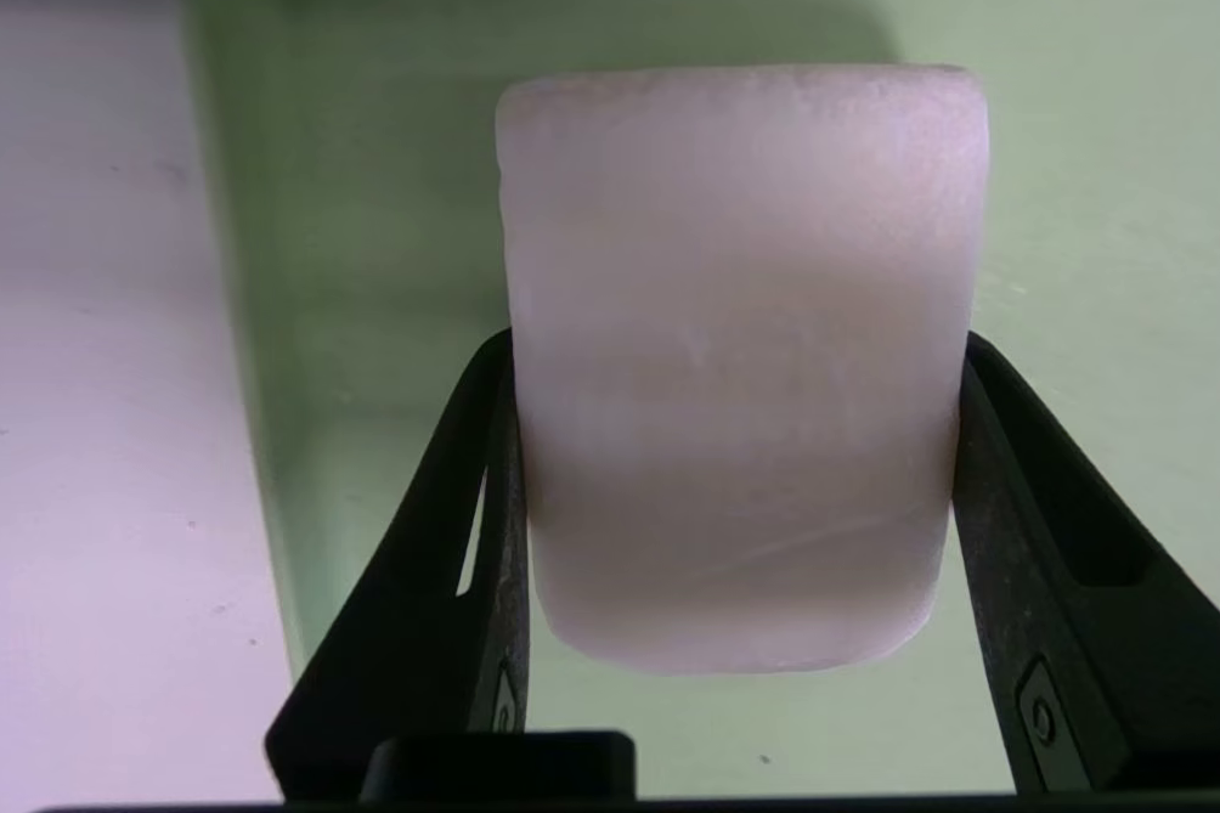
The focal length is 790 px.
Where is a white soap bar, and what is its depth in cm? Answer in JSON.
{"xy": [745, 203], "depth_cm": 9.6}
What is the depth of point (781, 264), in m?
0.098
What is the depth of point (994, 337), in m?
0.128
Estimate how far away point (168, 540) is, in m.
0.145
